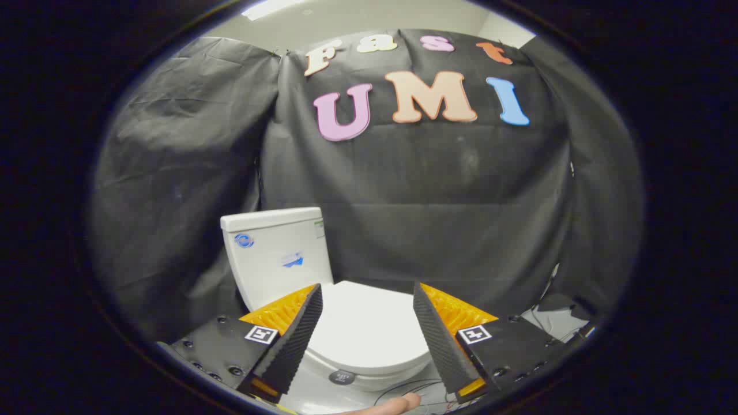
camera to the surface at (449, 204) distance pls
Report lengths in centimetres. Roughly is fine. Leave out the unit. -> 72
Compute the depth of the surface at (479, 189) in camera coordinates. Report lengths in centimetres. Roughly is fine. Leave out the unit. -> 68
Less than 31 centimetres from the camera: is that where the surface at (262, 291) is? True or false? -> False
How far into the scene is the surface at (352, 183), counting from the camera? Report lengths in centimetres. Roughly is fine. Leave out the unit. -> 79
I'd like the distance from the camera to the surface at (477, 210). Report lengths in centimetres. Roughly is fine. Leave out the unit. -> 70
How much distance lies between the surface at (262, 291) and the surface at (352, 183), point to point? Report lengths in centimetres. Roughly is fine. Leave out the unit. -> 59
